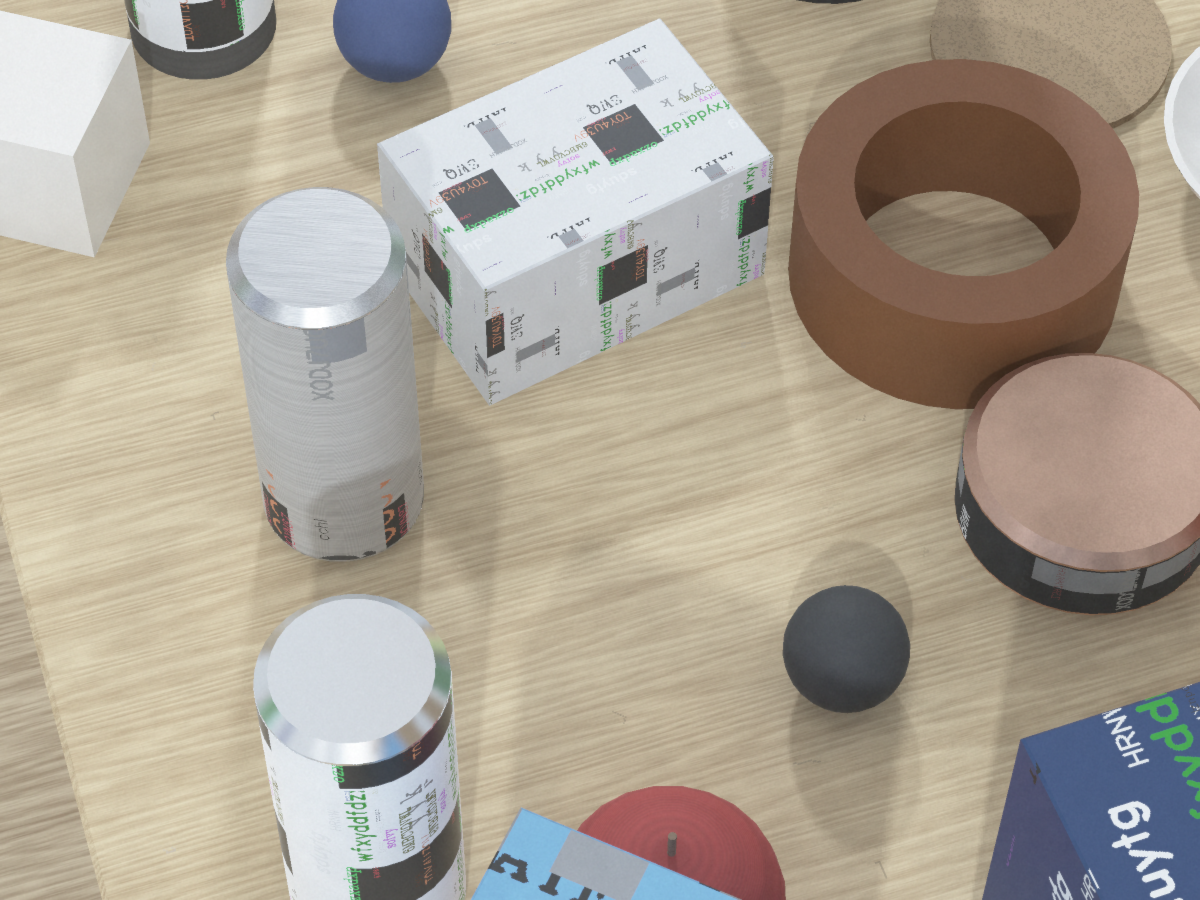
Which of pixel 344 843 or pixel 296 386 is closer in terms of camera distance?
pixel 344 843

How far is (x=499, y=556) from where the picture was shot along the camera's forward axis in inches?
39.00

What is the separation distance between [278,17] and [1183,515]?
1.283 feet

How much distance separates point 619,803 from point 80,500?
0.233m

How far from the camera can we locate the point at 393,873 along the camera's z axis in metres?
0.854

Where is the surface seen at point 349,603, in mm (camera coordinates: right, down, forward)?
(-68, 42, 823)

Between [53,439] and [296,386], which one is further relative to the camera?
[53,439]

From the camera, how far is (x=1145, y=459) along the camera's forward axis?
0.971 metres

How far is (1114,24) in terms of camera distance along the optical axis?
3.674ft

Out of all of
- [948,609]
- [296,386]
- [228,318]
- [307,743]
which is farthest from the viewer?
[228,318]

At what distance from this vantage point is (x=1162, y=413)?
981mm

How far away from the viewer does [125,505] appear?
3.285 feet

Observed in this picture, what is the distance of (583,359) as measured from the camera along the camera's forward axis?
1034mm

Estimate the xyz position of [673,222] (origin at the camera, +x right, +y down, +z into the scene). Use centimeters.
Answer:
(2.4, -7.5, 100.2)

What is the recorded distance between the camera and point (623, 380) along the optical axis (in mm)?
1031

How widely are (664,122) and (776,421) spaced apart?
10.7 centimetres

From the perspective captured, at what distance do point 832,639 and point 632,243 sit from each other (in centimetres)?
15.6
